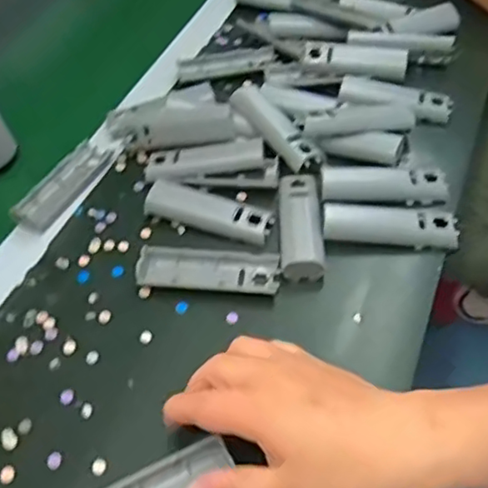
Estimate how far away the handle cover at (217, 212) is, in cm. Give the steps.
Opposite edges: (147, 195), (270, 230)
Real size: about 10.3 cm
Apparent size = sqrt((270 - 147)^2 + (230 - 195)^2) = 128 px
Focal length: about 610 px
Distance = focal length * real size / apparent size = 610 * 10.3 / 128 = 49.1 cm
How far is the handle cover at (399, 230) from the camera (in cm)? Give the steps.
Opposite edges: (323, 223), (458, 230)
Real size: about 10.5 cm
Apparent size = sqrt((458 - 323)^2 + (230 - 223)^2) = 135 px
Distance = focal length * real size / apparent size = 610 * 10.5 / 135 = 47.4 cm
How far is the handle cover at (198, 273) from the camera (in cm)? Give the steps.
Opposite edges: (135, 266), (278, 275)
Real size: about 10.7 cm
Apparent size = sqrt((278 - 135)^2 + (275 - 266)^2) = 143 px
Distance = focal length * real size / apparent size = 610 * 10.7 / 143 = 45.6 cm
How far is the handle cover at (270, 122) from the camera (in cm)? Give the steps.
Opposite edges: (241, 86), (318, 166)
Real size: about 9.8 cm
Apparent size = sqrt((318 - 241)^2 + (166 - 86)^2) = 111 px
Distance = focal length * real size / apparent size = 610 * 9.8 / 111 = 53.9 cm
